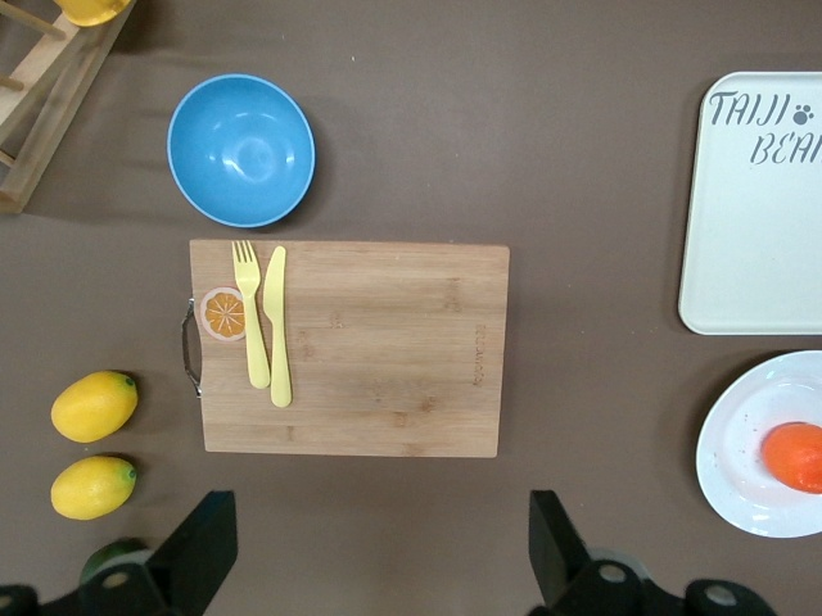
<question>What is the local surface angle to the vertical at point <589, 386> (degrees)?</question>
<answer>90</answer>
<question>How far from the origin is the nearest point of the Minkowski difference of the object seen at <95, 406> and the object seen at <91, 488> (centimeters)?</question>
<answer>3</answer>
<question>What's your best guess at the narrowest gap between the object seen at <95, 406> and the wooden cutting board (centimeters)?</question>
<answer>6</answer>
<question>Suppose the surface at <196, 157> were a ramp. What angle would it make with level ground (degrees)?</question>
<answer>50</answer>
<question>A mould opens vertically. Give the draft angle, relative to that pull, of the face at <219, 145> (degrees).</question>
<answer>60</answer>
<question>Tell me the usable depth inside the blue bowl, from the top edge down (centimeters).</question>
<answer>4</answer>
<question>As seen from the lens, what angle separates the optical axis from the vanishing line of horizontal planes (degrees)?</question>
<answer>78</answer>
